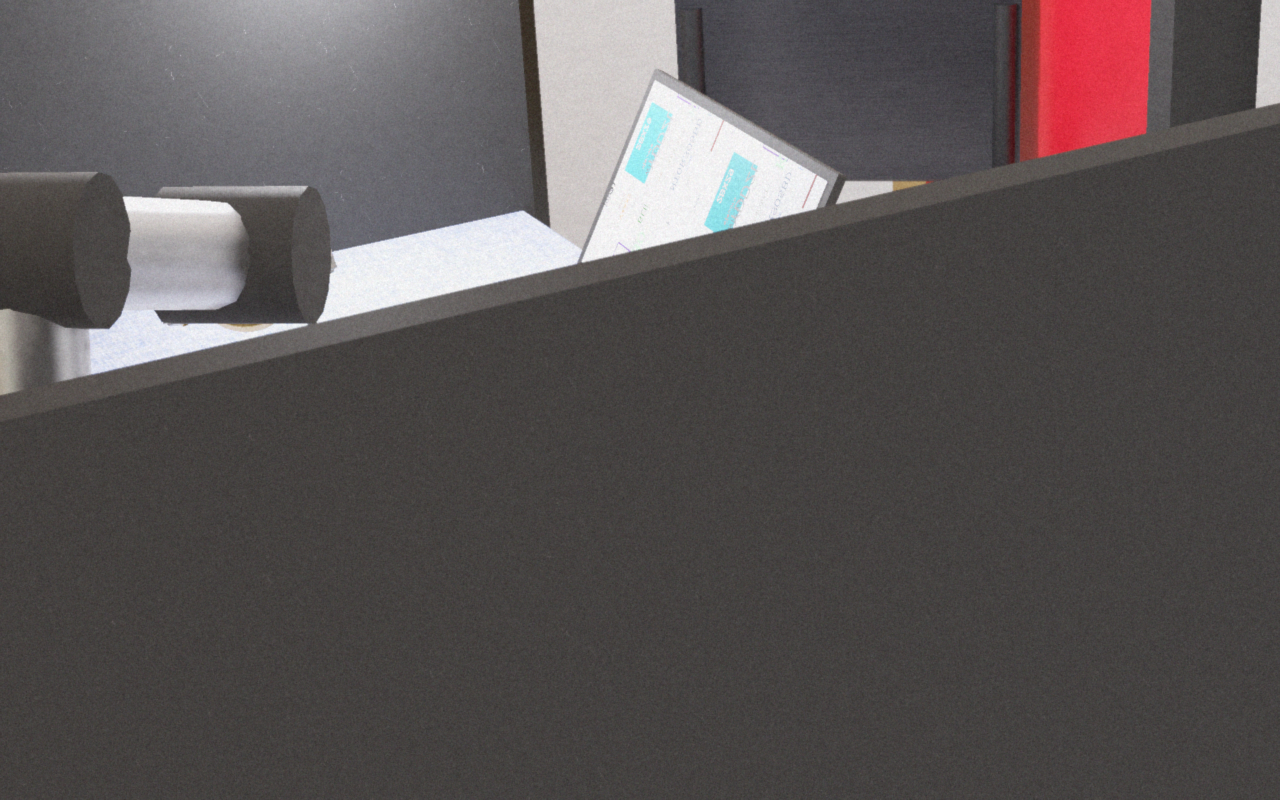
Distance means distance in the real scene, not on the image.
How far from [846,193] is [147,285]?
3.410 metres

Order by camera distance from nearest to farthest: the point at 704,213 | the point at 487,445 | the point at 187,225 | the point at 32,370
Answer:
the point at 487,445 < the point at 32,370 < the point at 187,225 < the point at 704,213

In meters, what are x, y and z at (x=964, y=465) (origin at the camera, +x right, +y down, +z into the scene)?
(0.120, 0.024, 0.851)

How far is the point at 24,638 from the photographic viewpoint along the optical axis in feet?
2.305

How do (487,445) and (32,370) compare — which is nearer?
(487,445)

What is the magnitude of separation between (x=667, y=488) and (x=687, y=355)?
4.8 cm

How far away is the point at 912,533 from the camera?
0.851m

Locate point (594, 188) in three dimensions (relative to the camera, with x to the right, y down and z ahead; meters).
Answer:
(-0.094, -0.436, 4.760)

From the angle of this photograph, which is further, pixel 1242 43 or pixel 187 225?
pixel 1242 43

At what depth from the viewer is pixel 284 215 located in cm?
140.6

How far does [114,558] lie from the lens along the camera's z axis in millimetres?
707

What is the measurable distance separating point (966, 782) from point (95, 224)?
601 millimetres

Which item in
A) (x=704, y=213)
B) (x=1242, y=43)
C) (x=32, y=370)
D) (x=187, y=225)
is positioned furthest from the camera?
(x=1242, y=43)

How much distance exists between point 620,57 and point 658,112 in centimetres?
381.8

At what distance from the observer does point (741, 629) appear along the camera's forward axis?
83.0 centimetres

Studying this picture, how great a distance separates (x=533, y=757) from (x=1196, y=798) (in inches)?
12.70

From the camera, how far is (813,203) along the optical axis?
1655mm

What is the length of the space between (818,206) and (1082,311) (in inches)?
31.70

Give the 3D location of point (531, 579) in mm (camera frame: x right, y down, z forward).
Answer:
(-37, 61, 781)

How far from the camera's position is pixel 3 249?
1.230 meters

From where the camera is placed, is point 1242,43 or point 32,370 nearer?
point 32,370

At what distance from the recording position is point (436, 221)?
2.130 meters

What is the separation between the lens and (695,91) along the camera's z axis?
72.58 inches
